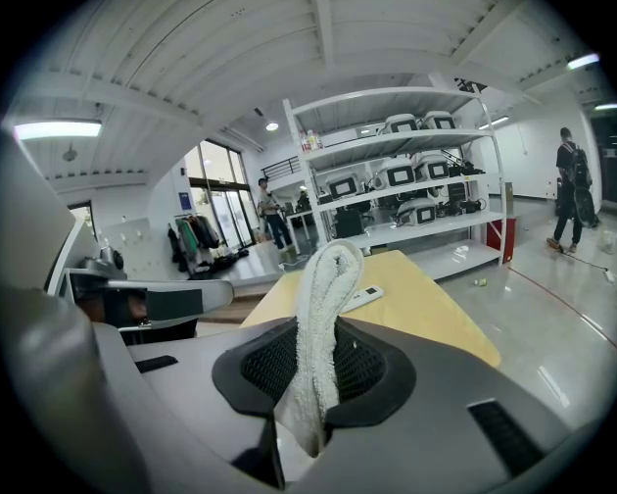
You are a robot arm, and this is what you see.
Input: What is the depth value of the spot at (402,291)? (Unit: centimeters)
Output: 35.2
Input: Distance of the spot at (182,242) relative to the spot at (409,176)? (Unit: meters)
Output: 3.802
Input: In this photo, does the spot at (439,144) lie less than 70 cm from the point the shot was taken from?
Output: No
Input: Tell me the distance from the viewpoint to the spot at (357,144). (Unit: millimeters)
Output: 923
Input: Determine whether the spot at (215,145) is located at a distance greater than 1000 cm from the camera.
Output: No
